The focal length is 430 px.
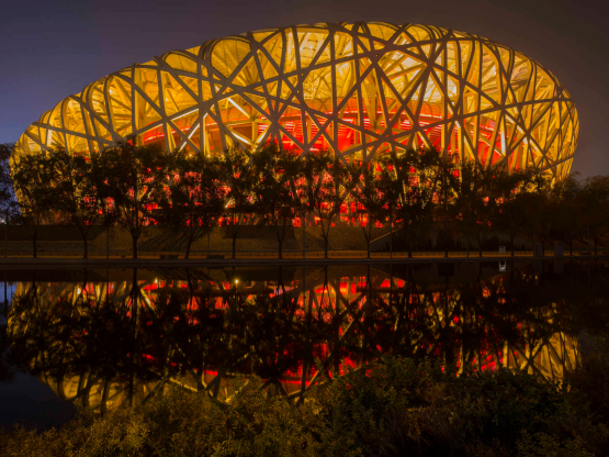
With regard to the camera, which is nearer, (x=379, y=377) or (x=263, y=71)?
(x=379, y=377)

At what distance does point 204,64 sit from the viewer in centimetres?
4278

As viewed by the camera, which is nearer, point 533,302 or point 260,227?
point 533,302

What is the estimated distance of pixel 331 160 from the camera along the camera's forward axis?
3173 cm

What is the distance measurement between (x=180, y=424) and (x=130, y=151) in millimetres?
29645

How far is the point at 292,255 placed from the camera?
3399cm

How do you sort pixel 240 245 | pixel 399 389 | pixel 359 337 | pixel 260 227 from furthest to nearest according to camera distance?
pixel 240 245 > pixel 260 227 > pixel 359 337 > pixel 399 389

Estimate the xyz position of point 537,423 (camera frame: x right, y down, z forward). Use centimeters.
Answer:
(190, 159, 362)

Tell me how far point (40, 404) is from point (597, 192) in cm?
4815

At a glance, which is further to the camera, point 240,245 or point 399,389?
point 240,245

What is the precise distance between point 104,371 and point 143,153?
26536 mm

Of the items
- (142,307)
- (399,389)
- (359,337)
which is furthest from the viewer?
(142,307)

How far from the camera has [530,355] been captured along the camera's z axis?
6541 millimetres

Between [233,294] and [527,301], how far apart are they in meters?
8.26

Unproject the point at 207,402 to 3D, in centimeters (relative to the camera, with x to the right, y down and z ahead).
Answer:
(-82, 148, 366)

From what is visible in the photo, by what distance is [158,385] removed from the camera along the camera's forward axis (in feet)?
15.8

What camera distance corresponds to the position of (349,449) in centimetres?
327

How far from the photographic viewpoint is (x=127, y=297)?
40.7 ft

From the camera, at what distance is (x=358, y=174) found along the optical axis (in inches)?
1257

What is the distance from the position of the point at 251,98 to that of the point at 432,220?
77.8 ft

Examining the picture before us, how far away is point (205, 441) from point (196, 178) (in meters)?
28.4

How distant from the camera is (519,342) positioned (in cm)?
732

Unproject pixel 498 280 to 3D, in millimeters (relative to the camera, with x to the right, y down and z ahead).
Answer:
(7784, 2093, 17756)
